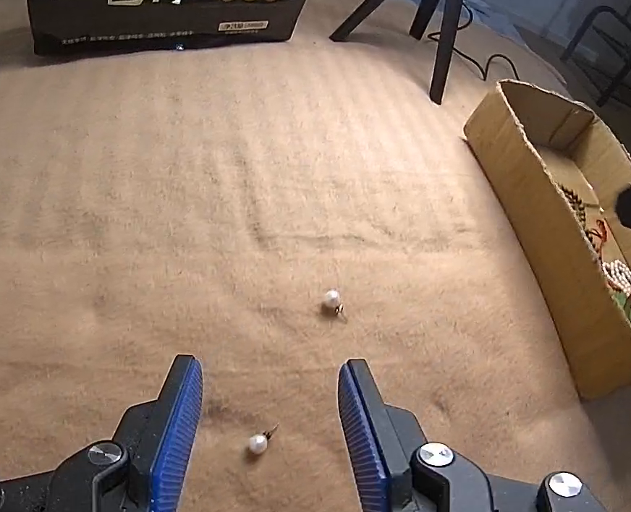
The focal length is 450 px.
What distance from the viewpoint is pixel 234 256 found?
0.24 m

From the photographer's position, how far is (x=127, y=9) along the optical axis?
0.28 metres

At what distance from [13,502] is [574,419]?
31.0 cm

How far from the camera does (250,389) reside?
0.667ft

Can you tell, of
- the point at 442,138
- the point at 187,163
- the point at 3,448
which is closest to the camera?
the point at 3,448

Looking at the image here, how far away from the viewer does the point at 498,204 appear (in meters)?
0.34

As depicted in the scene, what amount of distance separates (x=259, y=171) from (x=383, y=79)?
0.19 meters

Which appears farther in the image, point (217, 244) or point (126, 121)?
point (126, 121)

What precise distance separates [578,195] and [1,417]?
0.49 meters

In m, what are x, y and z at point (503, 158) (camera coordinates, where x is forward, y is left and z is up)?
(0.328, -0.151, 0.076)

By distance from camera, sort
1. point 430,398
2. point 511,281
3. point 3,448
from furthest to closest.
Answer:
point 511,281 > point 430,398 > point 3,448

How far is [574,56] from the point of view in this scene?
5.965 ft

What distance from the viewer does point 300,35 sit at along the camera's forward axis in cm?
40.3

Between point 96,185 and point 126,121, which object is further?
point 126,121

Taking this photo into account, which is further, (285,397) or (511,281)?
(511,281)

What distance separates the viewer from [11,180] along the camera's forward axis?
21.9cm

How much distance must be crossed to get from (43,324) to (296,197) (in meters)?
0.17

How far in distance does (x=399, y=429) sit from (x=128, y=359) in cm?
14.9

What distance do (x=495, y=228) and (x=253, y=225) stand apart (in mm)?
187

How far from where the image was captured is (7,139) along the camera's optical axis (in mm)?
233

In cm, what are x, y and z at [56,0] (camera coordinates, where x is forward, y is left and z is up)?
(24.6, 18.4, 19.0)

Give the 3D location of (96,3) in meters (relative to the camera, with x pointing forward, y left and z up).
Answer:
(0.264, 0.158, 0.191)

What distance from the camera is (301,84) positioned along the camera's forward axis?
1.150 ft
